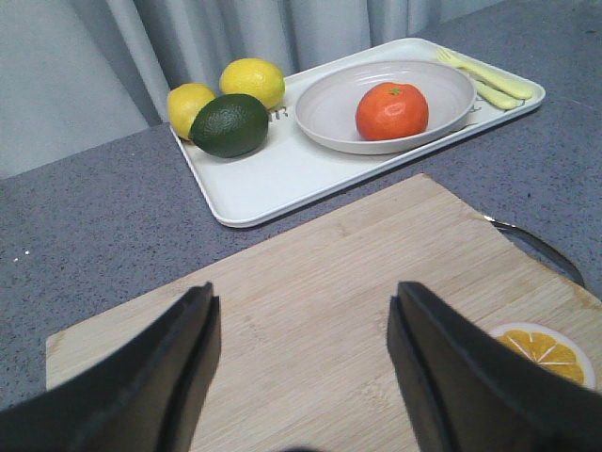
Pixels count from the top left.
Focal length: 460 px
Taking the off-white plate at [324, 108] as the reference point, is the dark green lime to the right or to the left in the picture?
left

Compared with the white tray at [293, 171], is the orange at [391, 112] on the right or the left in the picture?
right

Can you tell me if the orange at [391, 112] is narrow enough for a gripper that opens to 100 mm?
yes

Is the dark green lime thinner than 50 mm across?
no

